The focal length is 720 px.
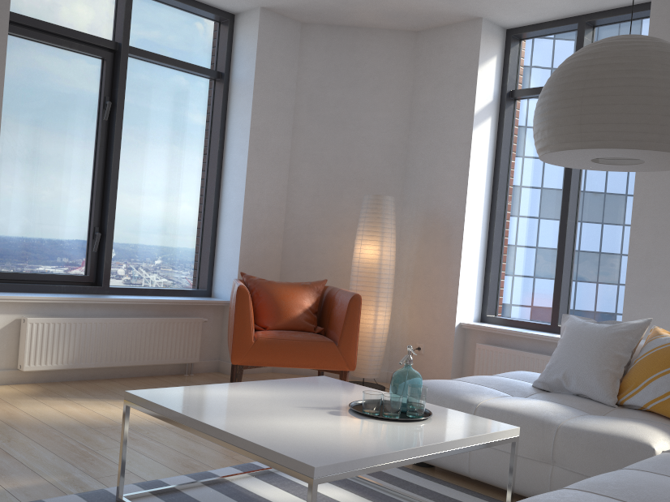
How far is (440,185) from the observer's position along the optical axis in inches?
232

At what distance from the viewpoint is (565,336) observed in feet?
12.7

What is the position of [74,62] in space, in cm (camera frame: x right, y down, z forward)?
(-192, -139, 525)

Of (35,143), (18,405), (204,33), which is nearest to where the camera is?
(18,405)

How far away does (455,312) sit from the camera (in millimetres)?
5698

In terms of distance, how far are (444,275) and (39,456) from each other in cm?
347

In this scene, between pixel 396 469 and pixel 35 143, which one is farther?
pixel 35 143

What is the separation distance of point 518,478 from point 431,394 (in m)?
0.59

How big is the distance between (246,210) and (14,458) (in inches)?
119

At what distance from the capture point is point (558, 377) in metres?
3.75

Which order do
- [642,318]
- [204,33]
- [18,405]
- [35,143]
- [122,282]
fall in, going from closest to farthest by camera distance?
[18,405] → [642,318] → [35,143] → [122,282] → [204,33]

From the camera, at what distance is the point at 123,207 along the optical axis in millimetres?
5594

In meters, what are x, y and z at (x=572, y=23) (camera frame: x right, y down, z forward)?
(1.79, -1.72, 5.53)

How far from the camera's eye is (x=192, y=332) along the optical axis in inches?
221

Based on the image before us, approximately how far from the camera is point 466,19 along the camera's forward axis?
18.9 ft

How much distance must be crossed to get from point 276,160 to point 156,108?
1053mm

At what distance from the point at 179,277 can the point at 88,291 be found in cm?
88

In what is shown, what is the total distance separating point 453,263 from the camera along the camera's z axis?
5.74m

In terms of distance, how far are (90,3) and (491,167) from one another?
11.0ft

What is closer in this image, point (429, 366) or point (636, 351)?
point (636, 351)

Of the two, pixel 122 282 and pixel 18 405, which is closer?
pixel 18 405

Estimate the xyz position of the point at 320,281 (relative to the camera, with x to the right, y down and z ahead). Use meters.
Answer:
(-0.11, 0.24, 5.49)

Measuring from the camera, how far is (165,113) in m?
5.81
